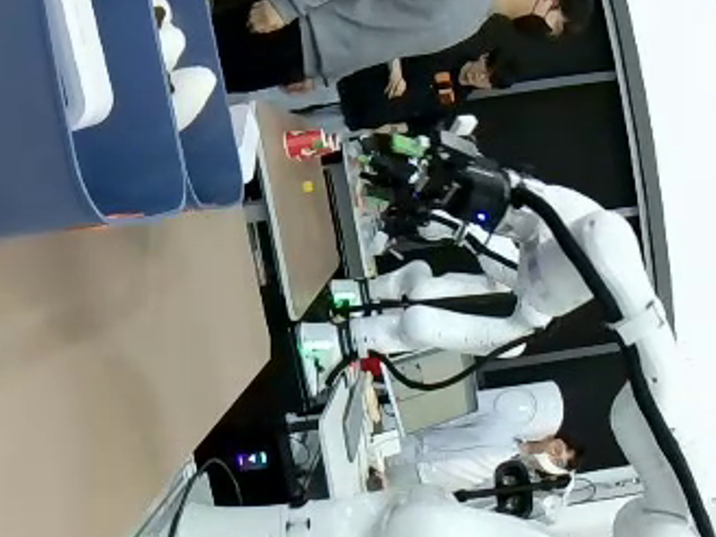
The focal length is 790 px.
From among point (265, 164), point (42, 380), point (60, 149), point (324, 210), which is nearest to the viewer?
point (60, 149)

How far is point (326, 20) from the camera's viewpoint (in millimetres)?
2165

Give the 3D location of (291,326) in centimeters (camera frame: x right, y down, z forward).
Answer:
(-17.1, 14.8, 202.7)

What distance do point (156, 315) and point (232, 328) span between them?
0.859 ft

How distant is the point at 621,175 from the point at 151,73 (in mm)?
4015

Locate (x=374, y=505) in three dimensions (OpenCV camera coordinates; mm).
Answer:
(24, 314, 1022)

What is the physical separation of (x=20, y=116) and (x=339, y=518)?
2.476 feet

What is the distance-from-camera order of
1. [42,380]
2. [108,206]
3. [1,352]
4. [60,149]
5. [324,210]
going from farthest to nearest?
[324,210] > [108,206] > [42,380] > [1,352] > [60,149]

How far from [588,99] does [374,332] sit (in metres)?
2.650

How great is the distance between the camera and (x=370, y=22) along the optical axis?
2162 millimetres

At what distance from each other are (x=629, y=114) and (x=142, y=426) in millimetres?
3982

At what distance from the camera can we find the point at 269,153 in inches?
79.66

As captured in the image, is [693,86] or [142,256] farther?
[693,86]

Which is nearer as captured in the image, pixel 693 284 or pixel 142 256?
pixel 142 256

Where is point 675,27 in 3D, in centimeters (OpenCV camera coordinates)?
(170.9, -132.9, 392.5)

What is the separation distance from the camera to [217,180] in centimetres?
77.5

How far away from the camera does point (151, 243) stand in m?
0.758

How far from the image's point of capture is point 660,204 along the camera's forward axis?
159.06 inches

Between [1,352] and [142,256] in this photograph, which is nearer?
[1,352]

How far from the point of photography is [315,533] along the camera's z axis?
3.259ft

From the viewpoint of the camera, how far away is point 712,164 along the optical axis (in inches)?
156.16

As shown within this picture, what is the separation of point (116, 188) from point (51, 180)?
0.196 m

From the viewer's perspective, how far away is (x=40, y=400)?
488 mm
